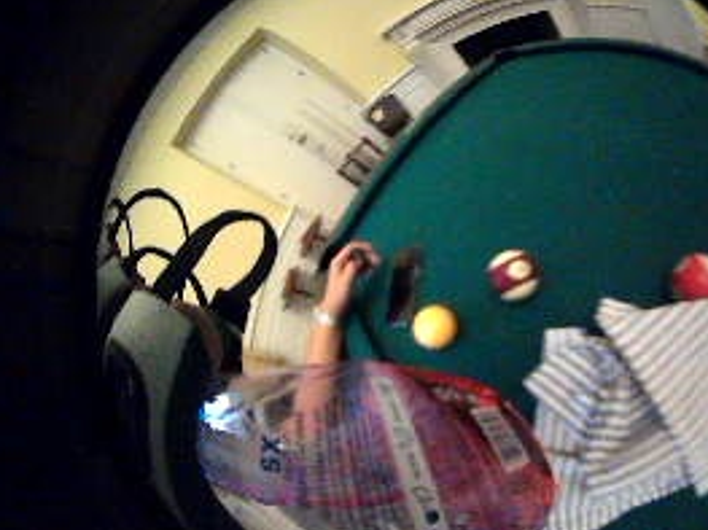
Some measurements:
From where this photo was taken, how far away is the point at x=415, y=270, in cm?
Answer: Approx. 37.7cm
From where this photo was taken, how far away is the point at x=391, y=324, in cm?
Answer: Approx. 37.6cm
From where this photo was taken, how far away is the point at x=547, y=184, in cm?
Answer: Approx. 21.1cm
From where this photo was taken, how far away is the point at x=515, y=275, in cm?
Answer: Approx. 18.6cm
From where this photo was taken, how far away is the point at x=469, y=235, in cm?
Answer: Approx. 30.9cm
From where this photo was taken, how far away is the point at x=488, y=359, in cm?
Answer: Approx. 21.0cm
